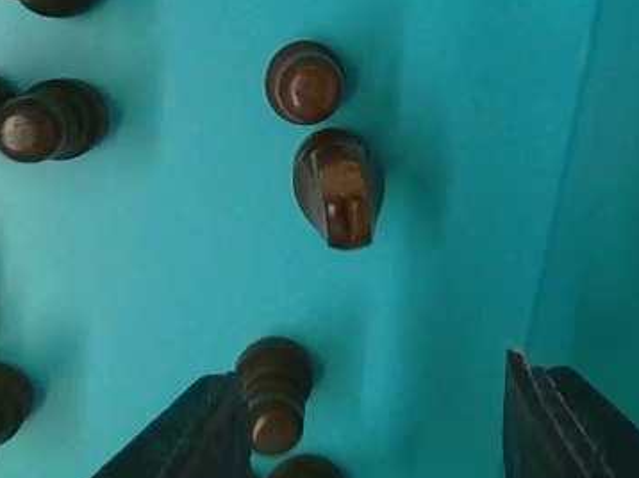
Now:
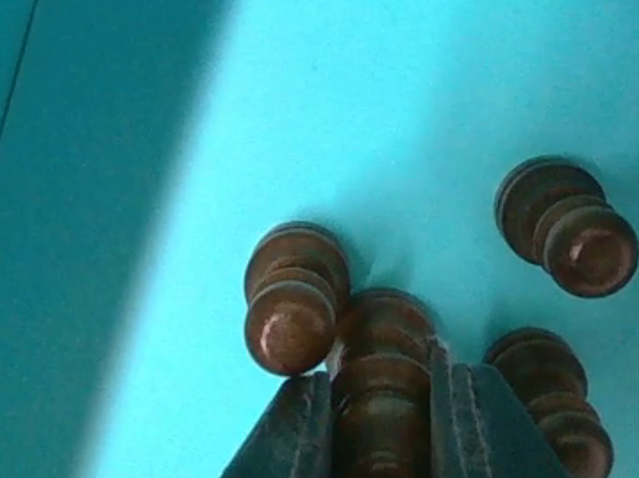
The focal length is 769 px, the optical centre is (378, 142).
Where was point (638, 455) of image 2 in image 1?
[193, 176]
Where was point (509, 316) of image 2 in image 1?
[54, 70]
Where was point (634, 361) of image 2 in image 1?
[170, 94]
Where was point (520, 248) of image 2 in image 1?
out of view
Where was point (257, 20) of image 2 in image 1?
out of view
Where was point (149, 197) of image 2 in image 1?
out of view
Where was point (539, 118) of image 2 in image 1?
out of view
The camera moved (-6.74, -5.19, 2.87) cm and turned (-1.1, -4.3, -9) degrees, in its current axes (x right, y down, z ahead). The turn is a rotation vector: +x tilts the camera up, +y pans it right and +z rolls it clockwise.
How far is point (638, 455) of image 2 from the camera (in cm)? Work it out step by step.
Match in image 1: (193, 176)
Lens distortion: small
With the camera's turn undone = (193, 176) rotated by (1.1, 4.3, 9) degrees = (251, 136)
Shift in x = 251 - 638 = -387 px
Pixels from centre = 251 - 378 = -127 px
Depth = (focal length * move right - pixels from centre * move ahead) / shift = (769 * (-6.74) - (-127) * 2.87) / (-387) = (-5183.06 - (-364.49)) / (-387) = -4818.57 / (-387) = 12.5 cm
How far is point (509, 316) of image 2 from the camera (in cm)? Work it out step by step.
Match in image 1: (54, 70)
Lens distortion: small
With the camera's turn undone = (54, 70) rotated by (1.1, 4.3, 9) degrees = (135, 13)
Shift in x = 135 - 509 = -374 px
Pixels from centre = 135 - 378 = -243 px
Depth = (focal length * move right - pixels from centre * move ahead) / shift = (769 * (-6.74) - (-243) * 2.87) / (-374) = (-5183.06 - (-697.41)) / (-374) = -4485.65 / (-374) = 12.0 cm
